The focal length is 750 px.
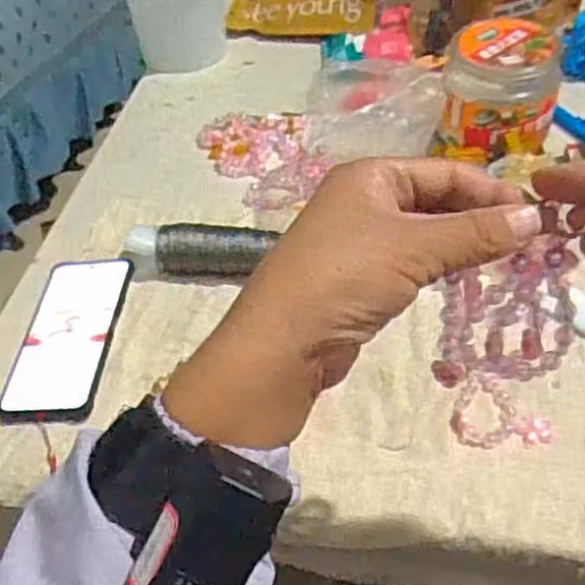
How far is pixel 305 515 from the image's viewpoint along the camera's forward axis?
49.2cm

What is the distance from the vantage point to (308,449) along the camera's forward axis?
51.7 cm

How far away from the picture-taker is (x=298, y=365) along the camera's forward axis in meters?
0.265

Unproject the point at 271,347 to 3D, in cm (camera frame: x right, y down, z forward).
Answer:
(-0.8, 1.9, 26.2)

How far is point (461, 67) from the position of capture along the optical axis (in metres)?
0.713

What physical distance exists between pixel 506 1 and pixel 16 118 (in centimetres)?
87.3

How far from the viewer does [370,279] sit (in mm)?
267

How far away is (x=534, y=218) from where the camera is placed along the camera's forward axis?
0.990ft

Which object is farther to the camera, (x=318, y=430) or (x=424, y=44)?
(x=424, y=44)

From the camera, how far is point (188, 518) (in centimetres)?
21.8

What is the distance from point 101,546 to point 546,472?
348mm

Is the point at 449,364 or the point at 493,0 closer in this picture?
the point at 449,364

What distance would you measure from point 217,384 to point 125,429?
37 millimetres

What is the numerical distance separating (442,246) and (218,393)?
0.099 meters

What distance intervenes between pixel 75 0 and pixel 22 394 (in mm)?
1141

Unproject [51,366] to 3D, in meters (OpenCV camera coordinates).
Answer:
(-0.189, 0.058, 0.579)

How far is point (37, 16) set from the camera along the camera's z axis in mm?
1390

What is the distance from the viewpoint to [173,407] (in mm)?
265

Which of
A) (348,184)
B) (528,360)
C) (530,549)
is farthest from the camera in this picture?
(530,549)

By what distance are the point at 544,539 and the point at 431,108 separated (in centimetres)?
34.7

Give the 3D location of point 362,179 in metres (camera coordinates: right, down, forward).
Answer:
(0.028, -0.045, 0.298)

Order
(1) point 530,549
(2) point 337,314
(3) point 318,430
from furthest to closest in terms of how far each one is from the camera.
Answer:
1. (3) point 318,430
2. (1) point 530,549
3. (2) point 337,314

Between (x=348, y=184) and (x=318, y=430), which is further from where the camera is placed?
(x=318, y=430)
